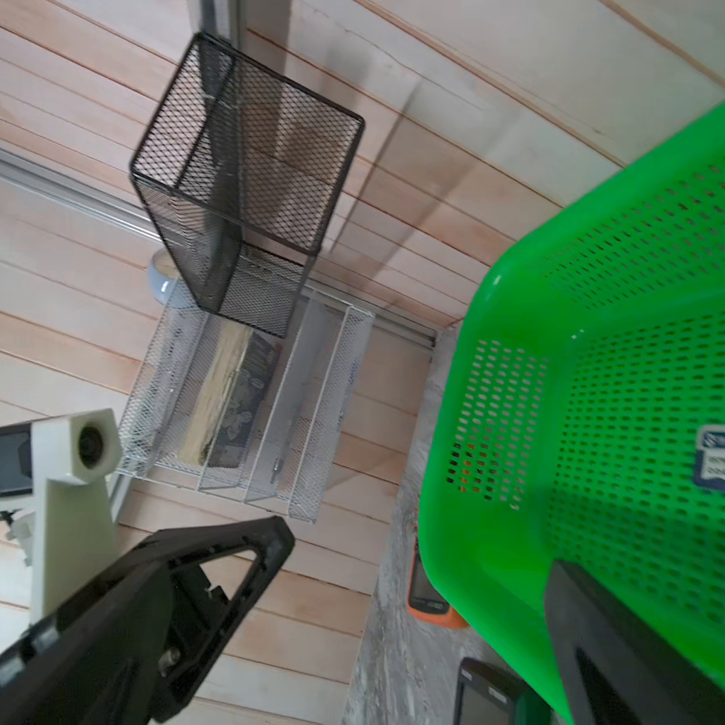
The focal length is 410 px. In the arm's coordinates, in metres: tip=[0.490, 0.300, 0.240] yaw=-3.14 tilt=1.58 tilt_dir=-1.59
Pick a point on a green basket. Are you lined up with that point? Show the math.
Green basket: pixel (647, 323)
Where the gripper would land if it went straight down: right of the image
Offset right in the image ≈ 0.061 m (as if seen from straight overhead; perspective puts the point's pixel left of the landing spot)
Offset up in the image ≈ 0.232 m
Image right, in the arm's axes = (cos(yaw), sin(yaw)) = (cos(-3.14), sin(-3.14)) = (-1.000, -0.002)
Image up, in the arm's axes = (-sin(yaw), cos(yaw)) = (0.002, -1.000)
Move = offset right × image right + offset up × image up = 0.061 × (-1.000, -0.002) + 0.232 × (0.002, -1.000) = (-0.061, -0.232) m
Goal = tip + move = (0.490, 0.300) + (-0.061, -0.232) = (0.429, 0.068) m
Distance to move = √((-0.061)² + (-0.232)²) = 0.240 m
Lined up (within 0.02 m)? 0.240 ≥ 0.02, so no
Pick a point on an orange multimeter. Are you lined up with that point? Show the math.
Orange multimeter: pixel (429, 608)
Where the gripper would land if it went straight down: right of the image
Offset right in the image ≈ -0.245 m
Offset up in the image ≈ 0.199 m
Image right, in the arm's axes = (cos(yaw), sin(yaw)) = (cos(-3.14), sin(-3.14)) = (-1.000, -0.002)
Image up, in the arm's axes = (-sin(yaw), cos(yaw)) = (0.002, -1.000)
Move = offset right × image right + offset up × image up = -0.245 × (-1.000, -0.002) + 0.199 × (0.002, -1.000) = (0.245, -0.199) m
Goal = tip + move = (0.490, 0.300) + (0.245, -0.199) = (0.735, 0.101) m
Distance to move = √(0.245² + (-0.199)²) = 0.316 m
Lined up (within 0.02 m)? 0.316 ≥ 0.02, so no
